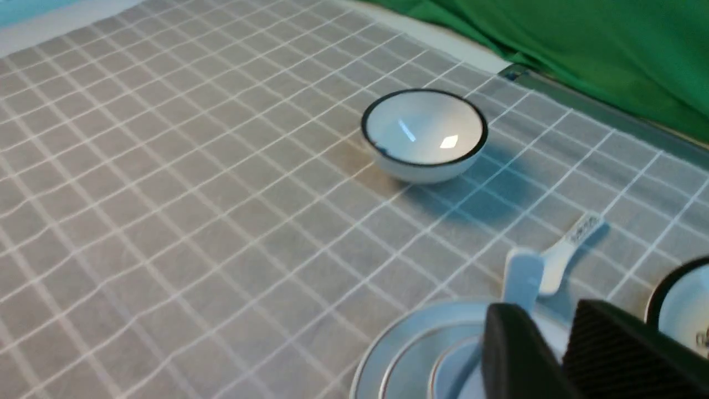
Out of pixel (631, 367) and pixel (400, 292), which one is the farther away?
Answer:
pixel (400, 292)
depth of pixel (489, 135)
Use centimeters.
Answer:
51cm
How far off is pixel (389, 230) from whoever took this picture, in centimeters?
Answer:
44cm
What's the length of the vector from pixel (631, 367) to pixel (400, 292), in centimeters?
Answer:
30cm
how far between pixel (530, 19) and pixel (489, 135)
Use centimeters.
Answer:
16cm
